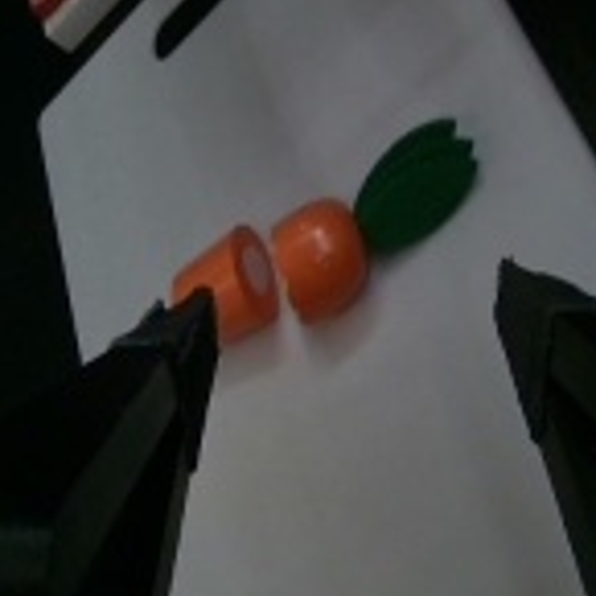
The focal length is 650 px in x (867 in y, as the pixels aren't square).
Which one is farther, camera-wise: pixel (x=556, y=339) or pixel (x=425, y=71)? pixel (x=425, y=71)
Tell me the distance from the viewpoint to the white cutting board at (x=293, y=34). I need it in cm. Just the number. 34.3
